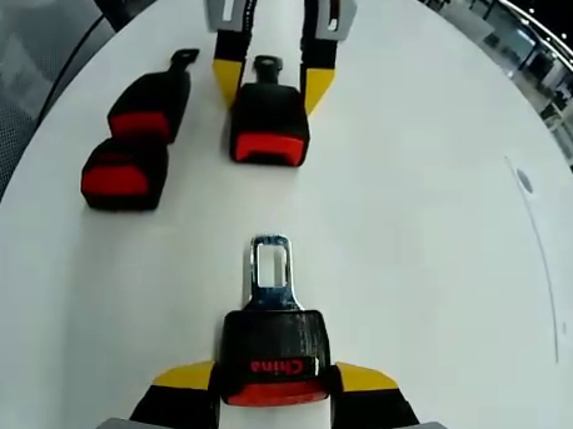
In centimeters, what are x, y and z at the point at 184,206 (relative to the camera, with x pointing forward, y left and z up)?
(16.3, 6.6, 0.6)

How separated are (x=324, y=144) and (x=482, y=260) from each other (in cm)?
18.2

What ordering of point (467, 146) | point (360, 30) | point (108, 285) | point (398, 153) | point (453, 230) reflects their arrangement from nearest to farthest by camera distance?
point (108, 285), point (453, 230), point (398, 153), point (467, 146), point (360, 30)

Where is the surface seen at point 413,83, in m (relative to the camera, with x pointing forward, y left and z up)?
(0.323, -0.187, 0.194)

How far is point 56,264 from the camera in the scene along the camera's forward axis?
0.125 m

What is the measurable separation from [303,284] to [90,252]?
13.8 centimetres

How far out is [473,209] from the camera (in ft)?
0.741

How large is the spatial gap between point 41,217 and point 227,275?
0.152 meters

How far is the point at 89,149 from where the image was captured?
170 mm

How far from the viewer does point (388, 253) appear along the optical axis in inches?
7.02

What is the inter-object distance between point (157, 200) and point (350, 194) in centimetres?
13.6

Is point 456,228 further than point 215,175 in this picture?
Yes

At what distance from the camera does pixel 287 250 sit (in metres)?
0.159

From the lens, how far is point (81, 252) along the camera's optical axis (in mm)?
134

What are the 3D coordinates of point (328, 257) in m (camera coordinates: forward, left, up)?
(0.168, -0.027, -0.027)

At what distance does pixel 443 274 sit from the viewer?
0.181 m

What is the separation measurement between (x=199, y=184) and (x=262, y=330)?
0.350 ft

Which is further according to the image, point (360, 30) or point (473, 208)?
point (360, 30)

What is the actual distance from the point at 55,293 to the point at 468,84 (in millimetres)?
694

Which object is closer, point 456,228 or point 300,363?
point 300,363

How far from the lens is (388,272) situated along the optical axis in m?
0.171

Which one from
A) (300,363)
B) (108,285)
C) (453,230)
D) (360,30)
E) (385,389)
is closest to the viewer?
(385,389)

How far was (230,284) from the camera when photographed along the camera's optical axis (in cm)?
14.7
